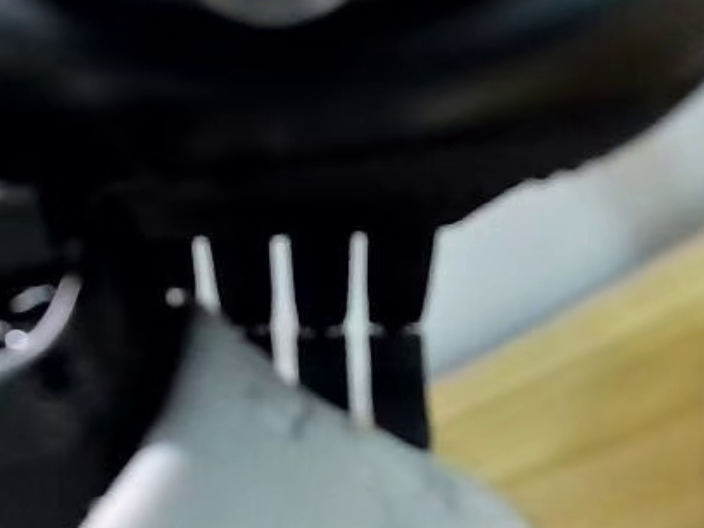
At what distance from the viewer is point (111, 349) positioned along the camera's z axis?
62 mm

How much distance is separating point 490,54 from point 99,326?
0.169ft

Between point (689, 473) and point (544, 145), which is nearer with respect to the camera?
point (544, 145)

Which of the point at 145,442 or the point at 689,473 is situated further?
the point at 689,473

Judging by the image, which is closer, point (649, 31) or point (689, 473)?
point (649, 31)

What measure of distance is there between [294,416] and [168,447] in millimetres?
18

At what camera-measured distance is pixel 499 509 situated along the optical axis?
81 mm

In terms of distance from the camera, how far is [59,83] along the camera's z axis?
0.048 metres

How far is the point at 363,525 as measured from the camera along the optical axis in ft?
0.215

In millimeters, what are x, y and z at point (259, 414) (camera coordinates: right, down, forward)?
(-13, 21, 70)

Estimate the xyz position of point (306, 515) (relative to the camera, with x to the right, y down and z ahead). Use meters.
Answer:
(-0.006, 0.032, 0.062)

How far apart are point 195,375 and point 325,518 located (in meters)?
0.027

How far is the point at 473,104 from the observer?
0.180 feet

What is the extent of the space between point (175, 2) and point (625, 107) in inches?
1.77

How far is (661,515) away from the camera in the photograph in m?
0.218

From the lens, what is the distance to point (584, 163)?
0.064m

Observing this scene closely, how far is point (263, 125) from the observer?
0.054 m

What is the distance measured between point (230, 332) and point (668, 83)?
0.061 meters

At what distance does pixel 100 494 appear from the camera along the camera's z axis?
6.0 centimetres

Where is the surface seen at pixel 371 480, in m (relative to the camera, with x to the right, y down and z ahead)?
(0.003, 0.031, 0.070)
